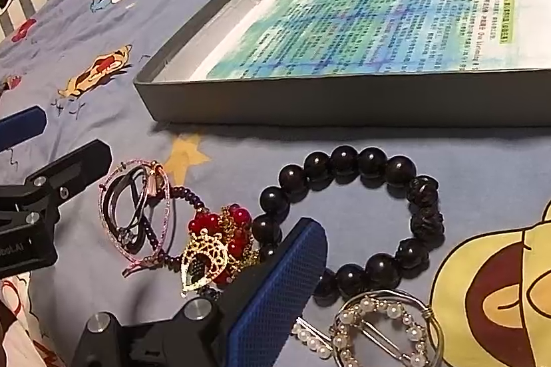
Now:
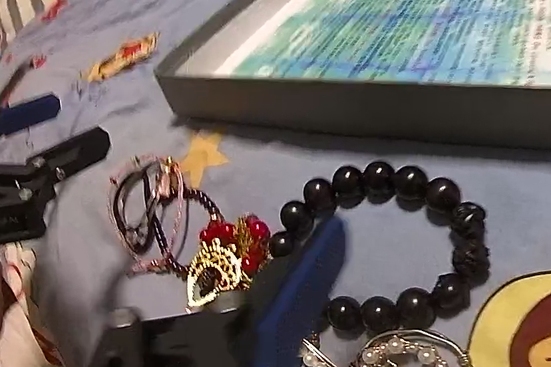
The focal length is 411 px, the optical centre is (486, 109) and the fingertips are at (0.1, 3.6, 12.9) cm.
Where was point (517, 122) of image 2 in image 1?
[464, 104]
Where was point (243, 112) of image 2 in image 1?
[218, 112]
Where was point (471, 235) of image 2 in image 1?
[426, 204]
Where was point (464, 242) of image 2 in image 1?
[420, 210]
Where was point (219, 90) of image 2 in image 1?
[195, 95]
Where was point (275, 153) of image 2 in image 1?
[251, 148]
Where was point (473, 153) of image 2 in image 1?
[426, 134]
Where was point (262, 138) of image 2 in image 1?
[238, 135]
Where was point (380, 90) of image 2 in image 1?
[341, 83]
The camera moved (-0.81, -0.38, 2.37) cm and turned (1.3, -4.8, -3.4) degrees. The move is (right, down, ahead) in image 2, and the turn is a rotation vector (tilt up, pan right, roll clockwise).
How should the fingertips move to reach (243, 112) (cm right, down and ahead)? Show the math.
In image 1: (218, 112)
Lens distortion: too large to triangulate
Depth ≈ 19.6 cm
Right of the camera ≈ -13.3 cm
Down from the camera ≈ 0.1 cm
Offset = (right, down, depth) − fingertips = (-13.3, 0.1, 19.6) − (0.1, 3.6, 12.9) = (-13.4, -3.5, 6.7) cm
Would the fingertips close on that exact spot? no
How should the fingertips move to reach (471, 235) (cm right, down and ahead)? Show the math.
In image 1: (426, 204)
Lens distortion: too large to triangulate
Depth ≈ 14.6 cm
Right of the camera = (x − centre x) × depth ÷ focal length = (471 − 486) × 14.6 ÷ 411 = -0.5 cm
Down from the camera = (y − centre y) × depth ÷ focal length = (235 − 109) × 14.6 ÷ 411 = 4.5 cm
Offset = (right, down, depth) − fingertips = (-0.5, 4.5, 14.6) − (0.1, 3.6, 12.9) = (-0.6, 0.9, 1.7) cm
Would the fingertips close on that exact spot? maybe
